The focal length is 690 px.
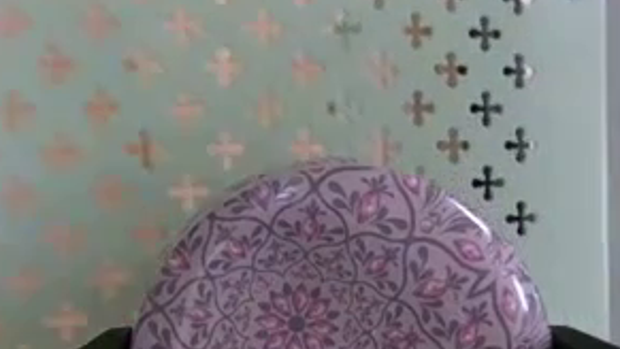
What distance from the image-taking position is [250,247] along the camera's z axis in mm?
95

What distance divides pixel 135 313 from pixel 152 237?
0.015 meters

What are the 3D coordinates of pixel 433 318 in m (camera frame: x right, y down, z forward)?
(0.017, 0.020, 0.096)

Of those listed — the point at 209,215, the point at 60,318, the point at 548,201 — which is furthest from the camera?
the point at 548,201

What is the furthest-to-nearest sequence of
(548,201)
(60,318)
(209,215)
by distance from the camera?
(548,201) → (60,318) → (209,215)

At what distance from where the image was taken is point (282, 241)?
9.6 cm

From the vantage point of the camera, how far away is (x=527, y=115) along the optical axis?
15.8 cm

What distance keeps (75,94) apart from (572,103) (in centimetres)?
10.7

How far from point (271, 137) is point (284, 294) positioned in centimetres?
5.4

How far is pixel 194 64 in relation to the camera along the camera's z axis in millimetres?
140

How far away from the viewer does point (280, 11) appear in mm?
146

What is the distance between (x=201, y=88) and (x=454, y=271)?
68 millimetres

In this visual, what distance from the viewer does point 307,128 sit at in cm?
14.5

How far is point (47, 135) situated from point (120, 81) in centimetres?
1.7

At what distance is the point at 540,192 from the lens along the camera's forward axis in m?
0.157

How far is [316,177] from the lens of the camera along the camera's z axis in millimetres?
97

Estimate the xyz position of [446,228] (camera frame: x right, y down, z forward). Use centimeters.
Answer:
(1.9, 0.8, 9.7)

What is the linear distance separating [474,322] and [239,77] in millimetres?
71

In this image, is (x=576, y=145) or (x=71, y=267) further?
(x=576, y=145)

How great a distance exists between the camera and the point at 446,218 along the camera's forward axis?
9.7 centimetres

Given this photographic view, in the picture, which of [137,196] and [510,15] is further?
[510,15]

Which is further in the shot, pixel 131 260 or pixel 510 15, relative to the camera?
pixel 510 15

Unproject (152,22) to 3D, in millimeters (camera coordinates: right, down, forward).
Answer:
(-31, -29, 139)
